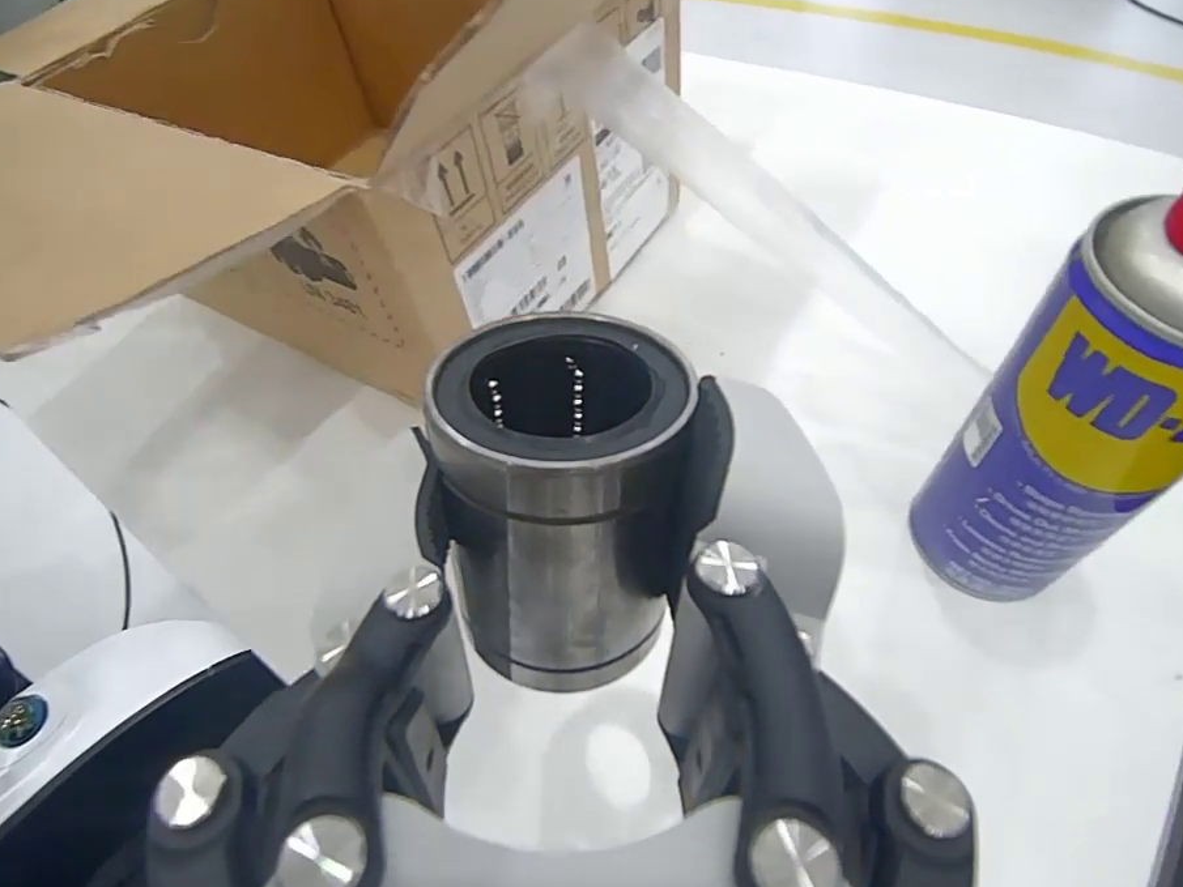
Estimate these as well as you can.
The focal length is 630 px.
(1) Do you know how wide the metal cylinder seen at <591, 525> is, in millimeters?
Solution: 38 mm
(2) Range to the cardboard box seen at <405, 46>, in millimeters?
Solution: 466 mm
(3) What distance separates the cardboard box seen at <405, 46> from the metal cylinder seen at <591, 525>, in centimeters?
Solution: 50.0 cm
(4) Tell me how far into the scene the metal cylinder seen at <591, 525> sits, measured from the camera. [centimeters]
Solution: 10.0 cm
